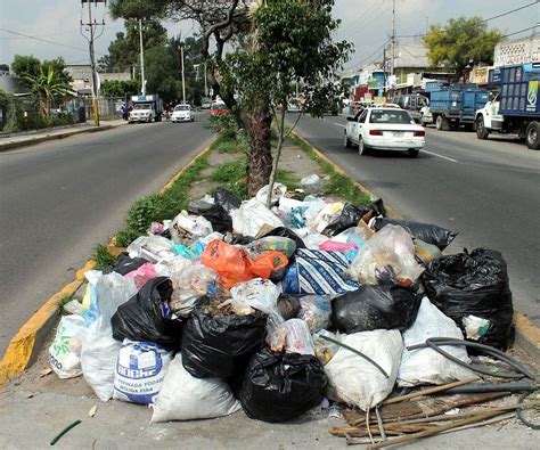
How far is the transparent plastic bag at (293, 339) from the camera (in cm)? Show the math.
Edge pixels: (266, 338), (312, 338)
True span: about 28.1 cm
Span in the image = 312 - 266 = 46 px
Focal length: about 600 px
Distance from the camera = focal length * true span / span in the image = 600 * 28.1 / 46 = 366.5 cm
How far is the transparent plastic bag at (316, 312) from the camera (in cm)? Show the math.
Edge pixels: (313, 295), (313, 333)
True span: about 26.7 cm
Span in the image = 333 - 295 = 38 px
Distance from the camera = focal length * true span / span in the image = 600 * 26.7 / 38 = 421.6 cm
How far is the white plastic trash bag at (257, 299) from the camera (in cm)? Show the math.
Edge pixels: (229, 291), (283, 319)
True span: about 38.4 cm
Span in the image = sqrt((283 - 229)^2 + (319 - 291)^2) = 61 px
Distance from the camera = focal length * true span / span in the image = 600 * 38.4 / 61 = 377.7 cm
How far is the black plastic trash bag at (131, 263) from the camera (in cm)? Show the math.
Edge pixels: (112, 269), (147, 260)
True span: about 31.3 cm
Span in the image = sqrt((147 - 112)^2 + (269 - 260)^2) = 36 px
Distance from the camera = focal length * true span / span in the image = 600 * 31.3 / 36 = 521.7 cm
